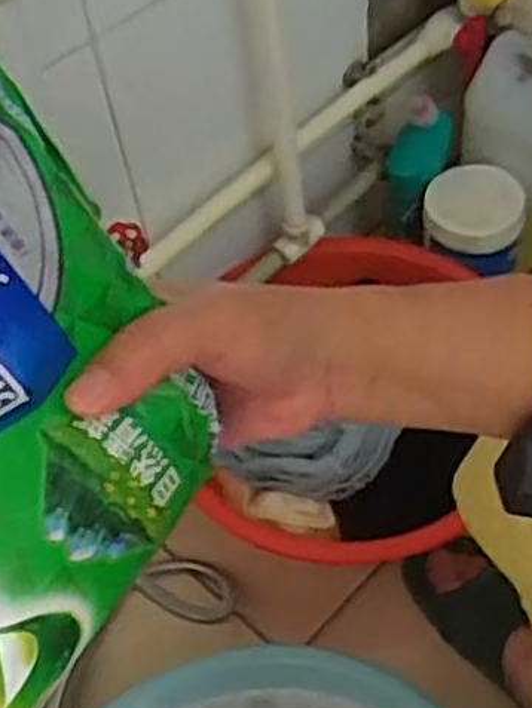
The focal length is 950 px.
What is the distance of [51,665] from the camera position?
0.993 ft

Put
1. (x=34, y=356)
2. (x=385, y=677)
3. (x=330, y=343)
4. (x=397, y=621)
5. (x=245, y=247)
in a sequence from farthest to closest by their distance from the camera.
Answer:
(x=245, y=247)
(x=397, y=621)
(x=385, y=677)
(x=330, y=343)
(x=34, y=356)

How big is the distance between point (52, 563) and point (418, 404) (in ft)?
0.545

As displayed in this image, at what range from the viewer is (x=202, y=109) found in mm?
835

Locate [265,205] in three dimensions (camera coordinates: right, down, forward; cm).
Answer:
(0.0, -15.8, 102.2)

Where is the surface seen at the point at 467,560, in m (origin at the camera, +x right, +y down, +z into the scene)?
(0.189, 0.194, 0.870)

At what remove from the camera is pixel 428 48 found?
964 millimetres

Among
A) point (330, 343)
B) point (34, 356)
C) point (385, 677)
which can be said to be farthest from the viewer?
point (385, 677)

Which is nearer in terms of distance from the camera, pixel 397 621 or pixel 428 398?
pixel 428 398

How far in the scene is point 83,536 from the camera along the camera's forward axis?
12.25 inches

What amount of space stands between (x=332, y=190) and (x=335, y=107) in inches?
6.80

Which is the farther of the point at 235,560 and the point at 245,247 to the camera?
the point at 245,247

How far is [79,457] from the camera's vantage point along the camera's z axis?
31.8 centimetres

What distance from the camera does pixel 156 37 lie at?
0.764 m

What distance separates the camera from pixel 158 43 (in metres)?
0.768

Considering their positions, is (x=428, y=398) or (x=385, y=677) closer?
(x=428, y=398)

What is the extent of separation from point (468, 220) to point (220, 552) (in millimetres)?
423

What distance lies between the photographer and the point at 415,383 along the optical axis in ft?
1.275

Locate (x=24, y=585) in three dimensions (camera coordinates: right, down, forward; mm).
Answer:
(-75, 73, 300)

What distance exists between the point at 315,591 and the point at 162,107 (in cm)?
48.7

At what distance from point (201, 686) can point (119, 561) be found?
0.472 m

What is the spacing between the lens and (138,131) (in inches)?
31.63

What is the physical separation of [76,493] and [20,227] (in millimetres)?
87
